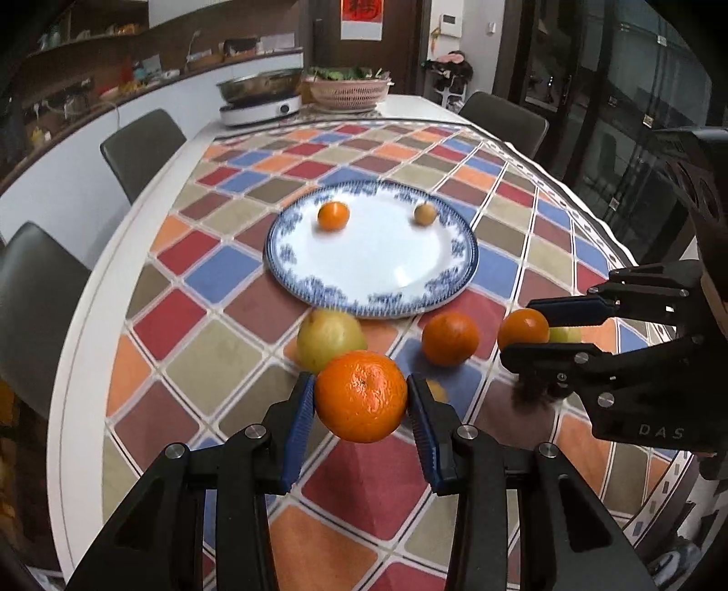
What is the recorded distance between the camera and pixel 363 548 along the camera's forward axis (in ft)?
0.41

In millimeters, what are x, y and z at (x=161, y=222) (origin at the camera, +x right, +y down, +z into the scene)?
(-295, -129, 323)

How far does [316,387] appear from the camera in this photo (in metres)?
0.10

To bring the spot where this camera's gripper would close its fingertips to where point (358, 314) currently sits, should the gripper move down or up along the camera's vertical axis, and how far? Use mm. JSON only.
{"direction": "up", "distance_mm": 31}

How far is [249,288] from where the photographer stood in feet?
0.81

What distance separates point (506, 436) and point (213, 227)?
378mm

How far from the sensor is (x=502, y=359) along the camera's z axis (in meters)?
0.13

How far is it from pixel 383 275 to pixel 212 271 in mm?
175

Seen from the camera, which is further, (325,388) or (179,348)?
(179,348)

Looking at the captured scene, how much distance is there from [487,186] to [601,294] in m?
0.34

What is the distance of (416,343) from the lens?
215 millimetres

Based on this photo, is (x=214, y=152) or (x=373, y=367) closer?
(x=373, y=367)

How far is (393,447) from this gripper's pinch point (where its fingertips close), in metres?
0.07

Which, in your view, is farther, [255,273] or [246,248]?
[246,248]

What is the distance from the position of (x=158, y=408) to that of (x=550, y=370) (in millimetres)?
263

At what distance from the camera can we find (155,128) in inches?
22.52

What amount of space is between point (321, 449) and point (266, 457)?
10.9 centimetres

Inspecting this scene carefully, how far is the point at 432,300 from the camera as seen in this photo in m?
0.23

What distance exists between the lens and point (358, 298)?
0.23 metres

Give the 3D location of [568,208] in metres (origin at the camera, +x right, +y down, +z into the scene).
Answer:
(0.382, -0.185, 0.386)

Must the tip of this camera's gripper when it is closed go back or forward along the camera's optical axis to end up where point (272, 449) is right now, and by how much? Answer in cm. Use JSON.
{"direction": "back", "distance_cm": 6.0}

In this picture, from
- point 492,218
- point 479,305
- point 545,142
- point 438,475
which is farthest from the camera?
point 545,142

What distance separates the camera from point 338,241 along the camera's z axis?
28.2 centimetres

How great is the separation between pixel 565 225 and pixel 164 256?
579 mm

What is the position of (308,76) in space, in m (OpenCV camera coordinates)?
(-0.160, -0.705, 0.619)

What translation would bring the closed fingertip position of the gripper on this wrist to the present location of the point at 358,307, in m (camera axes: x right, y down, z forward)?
(-0.002, -0.036, 0.089)

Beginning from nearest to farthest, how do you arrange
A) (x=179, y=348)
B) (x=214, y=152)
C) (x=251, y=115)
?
(x=179, y=348) < (x=214, y=152) < (x=251, y=115)
